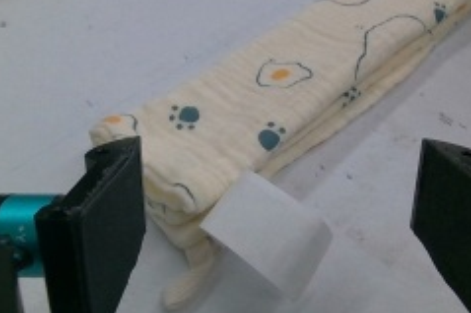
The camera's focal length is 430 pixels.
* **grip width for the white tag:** 2.9 centimeters
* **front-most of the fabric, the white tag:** the white tag
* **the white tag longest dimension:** 4.4 centimeters
